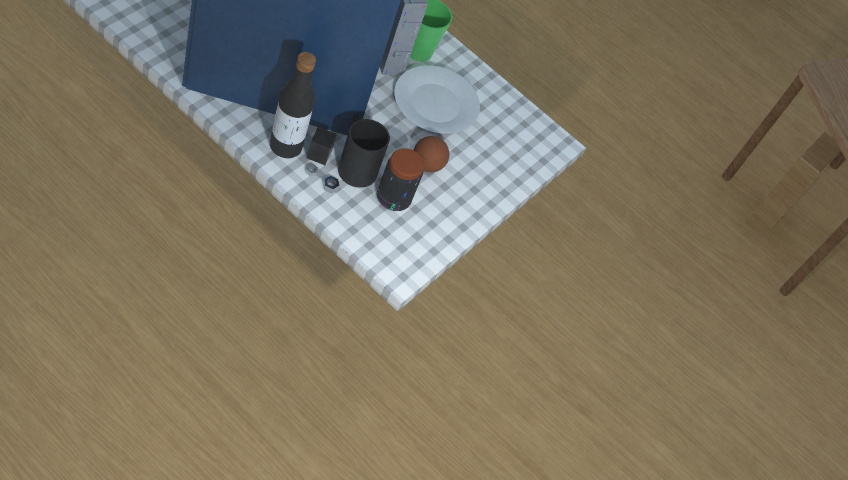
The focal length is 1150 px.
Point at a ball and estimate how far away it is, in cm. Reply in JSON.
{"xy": [433, 153], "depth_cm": 207.1}
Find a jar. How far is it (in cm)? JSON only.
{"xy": [400, 179], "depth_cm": 197.8}
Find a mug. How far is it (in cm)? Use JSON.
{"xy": [359, 160], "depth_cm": 200.0}
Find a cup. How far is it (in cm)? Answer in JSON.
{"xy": [431, 30], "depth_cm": 218.5}
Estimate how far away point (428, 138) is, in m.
2.085
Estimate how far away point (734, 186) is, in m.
3.248
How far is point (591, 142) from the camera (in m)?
3.205
